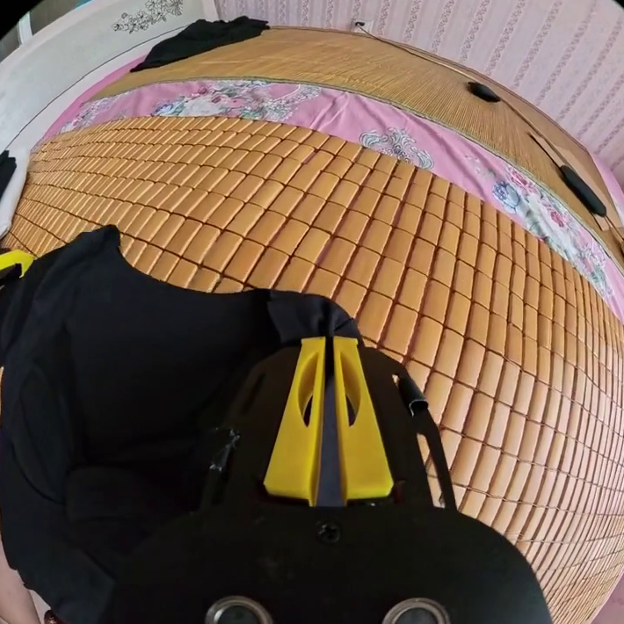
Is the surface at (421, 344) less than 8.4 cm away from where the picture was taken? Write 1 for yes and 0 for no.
0
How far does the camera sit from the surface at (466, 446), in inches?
5.8
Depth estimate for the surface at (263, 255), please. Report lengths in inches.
7.9
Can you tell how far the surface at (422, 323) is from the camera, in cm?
18.2
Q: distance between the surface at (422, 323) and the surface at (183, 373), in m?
0.185
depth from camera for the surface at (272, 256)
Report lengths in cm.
20.2
